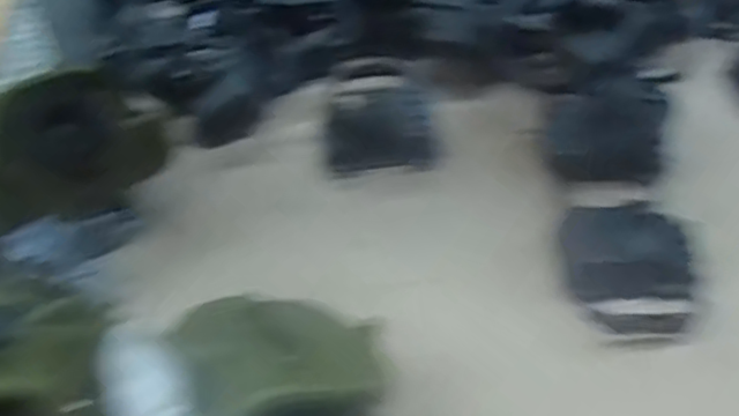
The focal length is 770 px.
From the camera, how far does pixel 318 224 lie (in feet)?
1.409

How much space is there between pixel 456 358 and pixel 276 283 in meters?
0.105

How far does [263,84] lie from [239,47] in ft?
0.089

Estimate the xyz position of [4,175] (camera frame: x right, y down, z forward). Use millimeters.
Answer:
(-180, -16, 382)

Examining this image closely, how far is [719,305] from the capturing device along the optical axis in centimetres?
37.4

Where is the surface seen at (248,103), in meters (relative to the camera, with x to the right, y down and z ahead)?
(-0.074, -0.064, 0.472)

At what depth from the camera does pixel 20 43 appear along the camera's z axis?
1.774 feet

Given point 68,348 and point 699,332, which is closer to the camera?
point 68,348

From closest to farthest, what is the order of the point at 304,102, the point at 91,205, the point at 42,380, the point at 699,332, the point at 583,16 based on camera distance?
the point at 42,380, the point at 699,332, the point at 91,205, the point at 583,16, the point at 304,102

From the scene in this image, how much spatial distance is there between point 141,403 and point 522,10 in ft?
1.046

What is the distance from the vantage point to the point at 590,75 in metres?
0.437

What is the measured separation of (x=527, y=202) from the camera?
42.8cm

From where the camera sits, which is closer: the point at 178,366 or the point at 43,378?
the point at 43,378

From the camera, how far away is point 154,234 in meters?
0.427

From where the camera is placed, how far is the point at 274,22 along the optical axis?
483 millimetres

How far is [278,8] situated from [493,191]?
0.177m

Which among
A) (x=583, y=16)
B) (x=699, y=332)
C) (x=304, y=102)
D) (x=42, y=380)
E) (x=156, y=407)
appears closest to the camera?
(x=42, y=380)

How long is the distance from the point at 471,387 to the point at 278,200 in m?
0.152

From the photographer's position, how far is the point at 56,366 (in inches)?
9.39

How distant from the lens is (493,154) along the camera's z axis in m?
0.464

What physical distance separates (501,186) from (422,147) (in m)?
0.052

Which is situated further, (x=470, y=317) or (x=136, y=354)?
(x=470, y=317)

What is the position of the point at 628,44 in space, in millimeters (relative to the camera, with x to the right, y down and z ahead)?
(154, -97, 460)
